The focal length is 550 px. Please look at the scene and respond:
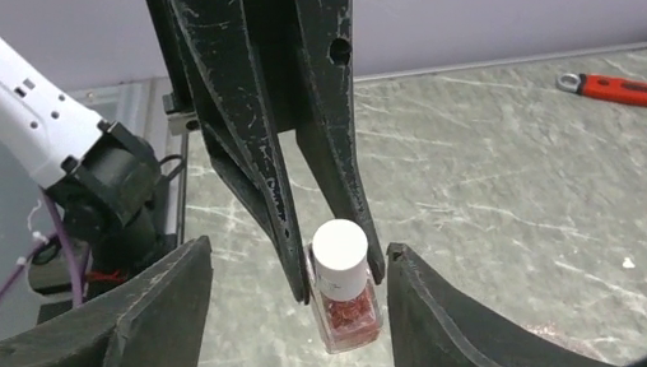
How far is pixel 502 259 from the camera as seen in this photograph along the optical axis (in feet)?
1.79

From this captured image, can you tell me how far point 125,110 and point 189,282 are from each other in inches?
25.96

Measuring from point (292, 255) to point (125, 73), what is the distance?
2.164 feet

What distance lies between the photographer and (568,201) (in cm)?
59.2

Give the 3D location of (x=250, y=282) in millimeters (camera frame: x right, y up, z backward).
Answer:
(-72, -97, -541)

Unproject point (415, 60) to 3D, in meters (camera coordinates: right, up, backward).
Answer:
(0.134, 0.180, -0.809)

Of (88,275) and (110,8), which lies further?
(110,8)

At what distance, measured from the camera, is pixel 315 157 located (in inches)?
8.23

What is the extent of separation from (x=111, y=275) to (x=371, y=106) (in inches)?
14.72

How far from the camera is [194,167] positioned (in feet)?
2.14

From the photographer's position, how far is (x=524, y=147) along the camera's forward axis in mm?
649

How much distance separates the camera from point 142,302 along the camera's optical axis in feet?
0.32

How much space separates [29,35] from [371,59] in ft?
1.50

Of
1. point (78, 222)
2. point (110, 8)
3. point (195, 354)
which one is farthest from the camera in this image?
point (110, 8)

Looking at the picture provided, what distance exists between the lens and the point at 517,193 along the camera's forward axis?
1.976 feet

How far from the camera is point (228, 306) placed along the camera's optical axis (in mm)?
524

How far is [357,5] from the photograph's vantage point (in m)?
0.73

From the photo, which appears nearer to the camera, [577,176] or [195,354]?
[195,354]

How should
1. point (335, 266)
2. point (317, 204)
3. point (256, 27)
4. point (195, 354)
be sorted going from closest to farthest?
point (195, 354)
point (335, 266)
point (256, 27)
point (317, 204)

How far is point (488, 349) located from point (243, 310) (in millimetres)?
464

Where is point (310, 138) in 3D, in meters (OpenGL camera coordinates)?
(-0.005, 0.017, -0.206)

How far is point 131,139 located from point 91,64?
0.34 m

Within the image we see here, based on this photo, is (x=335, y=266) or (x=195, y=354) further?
(x=335, y=266)
